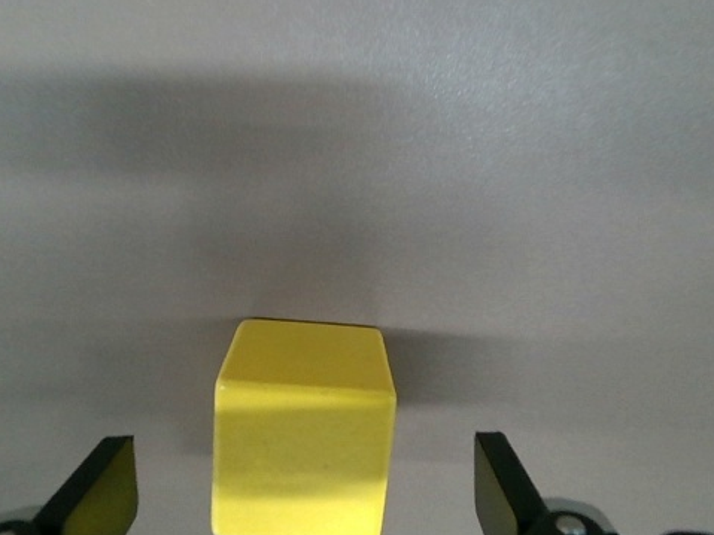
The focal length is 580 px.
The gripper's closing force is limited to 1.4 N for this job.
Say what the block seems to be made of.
It looks like smooth painted wood or plastic.
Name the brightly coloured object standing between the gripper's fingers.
A yellow block
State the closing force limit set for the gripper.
The closing force limit is 1.4 N.
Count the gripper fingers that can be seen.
Two
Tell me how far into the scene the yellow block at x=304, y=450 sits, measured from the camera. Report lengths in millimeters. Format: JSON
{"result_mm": 160}
